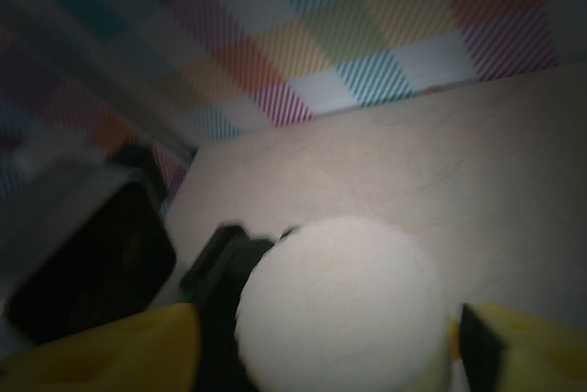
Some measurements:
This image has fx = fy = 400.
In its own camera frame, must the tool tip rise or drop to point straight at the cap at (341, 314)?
Up
